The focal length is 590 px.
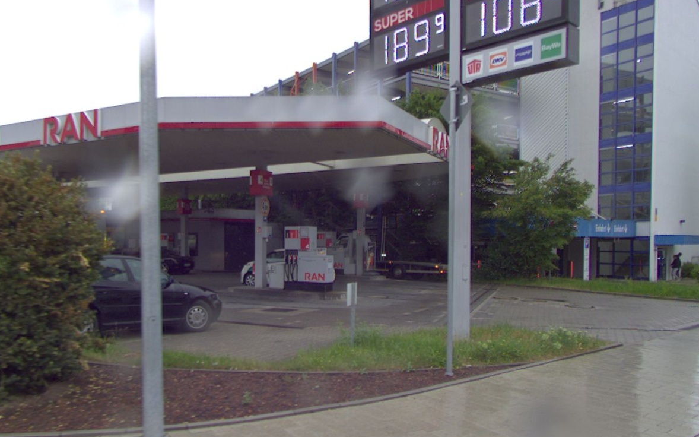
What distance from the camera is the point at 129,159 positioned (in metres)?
21.4

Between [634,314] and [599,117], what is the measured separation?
3106 centimetres

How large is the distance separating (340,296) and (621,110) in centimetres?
3528

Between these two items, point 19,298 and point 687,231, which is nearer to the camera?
point 19,298

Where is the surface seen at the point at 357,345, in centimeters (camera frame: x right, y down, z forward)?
(9, 161, 776)

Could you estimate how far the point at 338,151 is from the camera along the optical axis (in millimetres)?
20717

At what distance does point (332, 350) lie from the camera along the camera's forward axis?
750 cm

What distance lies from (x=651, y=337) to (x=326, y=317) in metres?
6.02

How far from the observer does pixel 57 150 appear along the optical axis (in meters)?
19.0

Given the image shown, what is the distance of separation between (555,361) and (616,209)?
4071cm

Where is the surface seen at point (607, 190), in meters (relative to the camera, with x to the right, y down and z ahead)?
(17.03, -1.72, 42.77)

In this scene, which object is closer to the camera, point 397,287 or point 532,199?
point 397,287

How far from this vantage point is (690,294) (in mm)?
21557

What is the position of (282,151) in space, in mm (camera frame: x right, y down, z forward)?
(-2345, -2216, 20364)

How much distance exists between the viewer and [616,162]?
45.5 m

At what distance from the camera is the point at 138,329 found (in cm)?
1068

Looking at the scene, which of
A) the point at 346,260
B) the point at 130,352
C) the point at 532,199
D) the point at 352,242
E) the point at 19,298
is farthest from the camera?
the point at 352,242

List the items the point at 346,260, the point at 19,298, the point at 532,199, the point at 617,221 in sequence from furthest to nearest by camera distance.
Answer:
the point at 617,221, the point at 346,260, the point at 532,199, the point at 19,298

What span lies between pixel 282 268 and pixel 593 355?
1148 cm

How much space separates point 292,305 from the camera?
611 inches

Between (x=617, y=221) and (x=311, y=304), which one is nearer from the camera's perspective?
(x=311, y=304)

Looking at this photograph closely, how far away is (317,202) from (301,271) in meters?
18.4

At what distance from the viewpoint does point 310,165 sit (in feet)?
83.2
